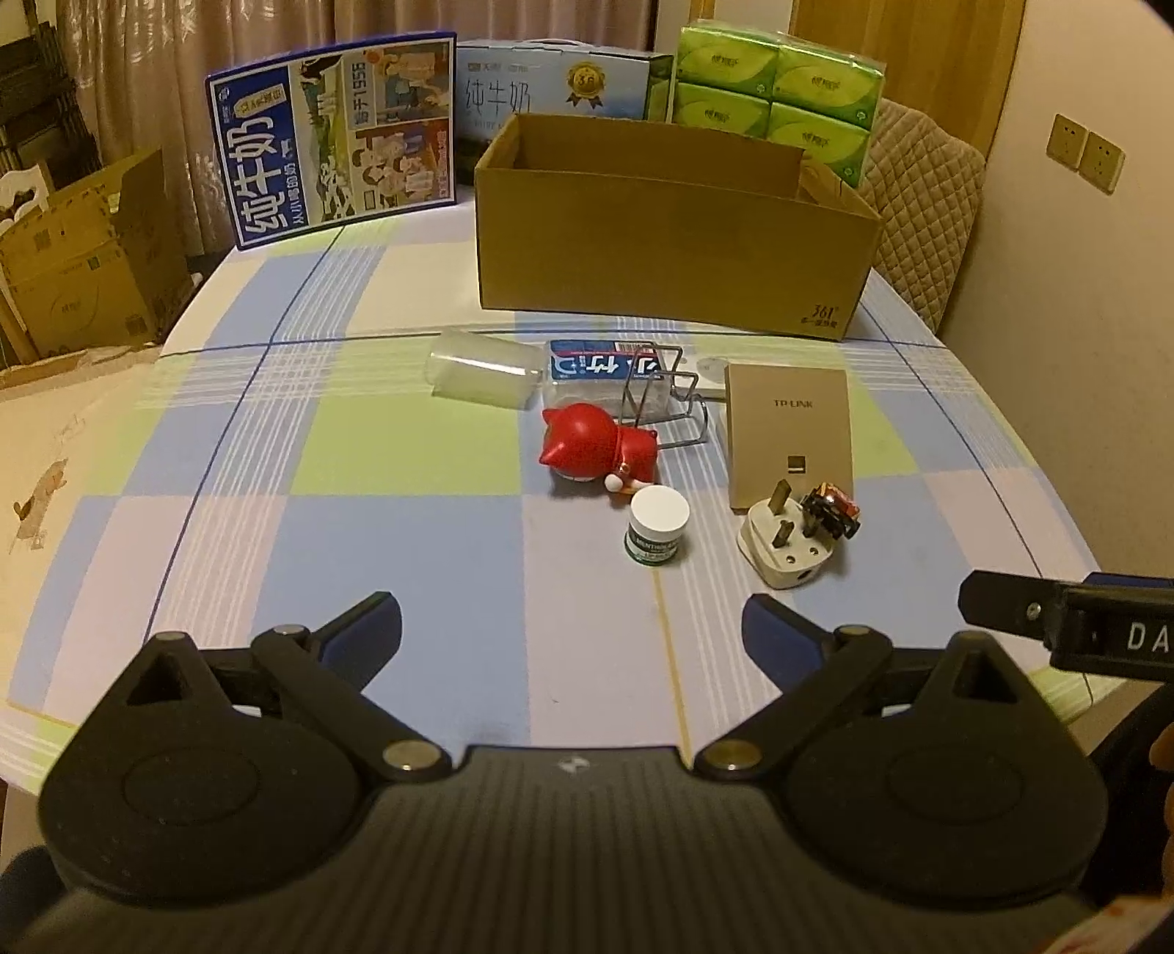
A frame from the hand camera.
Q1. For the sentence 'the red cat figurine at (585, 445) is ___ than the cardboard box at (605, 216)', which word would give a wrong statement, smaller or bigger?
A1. bigger

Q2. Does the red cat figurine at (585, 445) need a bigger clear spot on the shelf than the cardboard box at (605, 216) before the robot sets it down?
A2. no

